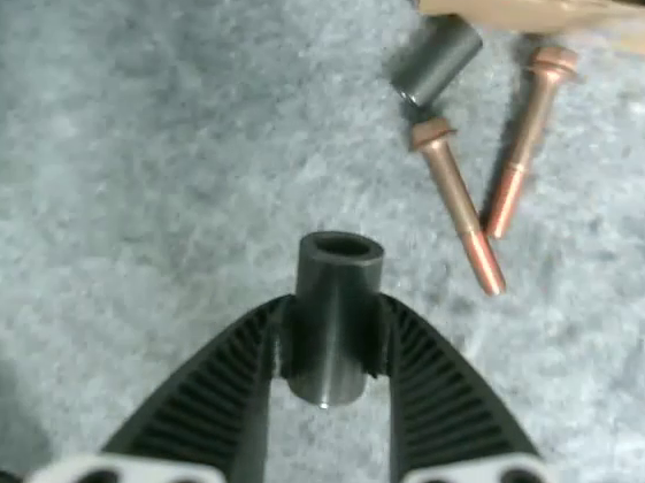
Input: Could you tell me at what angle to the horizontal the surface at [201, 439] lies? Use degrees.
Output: Roughly 77°
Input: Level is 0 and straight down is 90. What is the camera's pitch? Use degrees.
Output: Roughly 78°
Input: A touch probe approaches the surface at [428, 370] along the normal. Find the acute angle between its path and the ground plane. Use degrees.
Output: Roughly 18°
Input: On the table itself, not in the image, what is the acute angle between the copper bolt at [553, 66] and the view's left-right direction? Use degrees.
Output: Roughly 70°
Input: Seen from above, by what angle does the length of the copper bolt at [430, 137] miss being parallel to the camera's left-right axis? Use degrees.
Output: Roughly 63°
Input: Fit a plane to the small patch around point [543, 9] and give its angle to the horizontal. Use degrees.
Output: Roughly 87°
